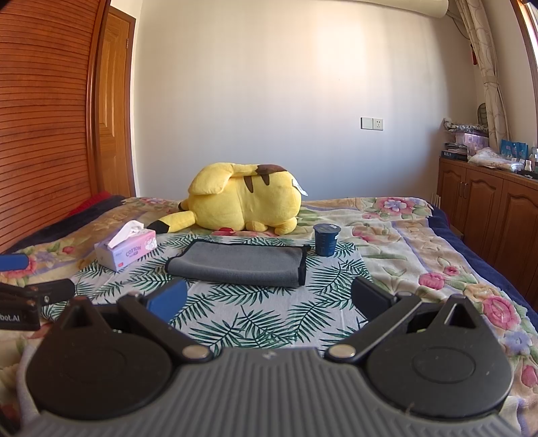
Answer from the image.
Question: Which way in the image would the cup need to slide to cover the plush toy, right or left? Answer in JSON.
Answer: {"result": "left"}

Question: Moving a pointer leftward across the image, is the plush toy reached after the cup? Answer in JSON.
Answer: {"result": "yes"}

